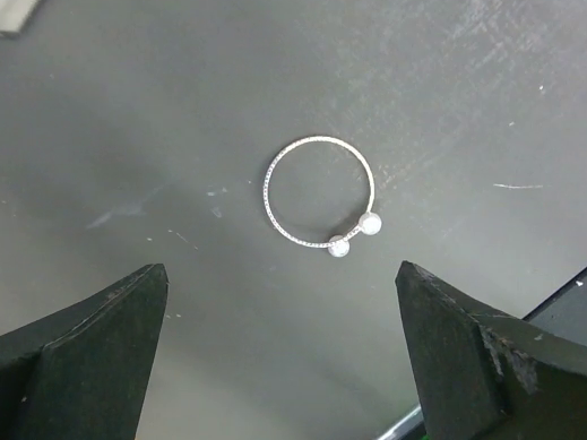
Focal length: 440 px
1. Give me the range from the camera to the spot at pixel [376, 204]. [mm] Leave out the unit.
238
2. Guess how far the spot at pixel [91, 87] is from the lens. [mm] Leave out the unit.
208
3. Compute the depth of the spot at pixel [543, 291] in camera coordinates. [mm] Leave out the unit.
262
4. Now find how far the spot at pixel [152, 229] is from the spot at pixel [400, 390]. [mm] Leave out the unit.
182
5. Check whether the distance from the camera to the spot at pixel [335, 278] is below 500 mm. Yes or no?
yes
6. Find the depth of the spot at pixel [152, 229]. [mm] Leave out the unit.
234
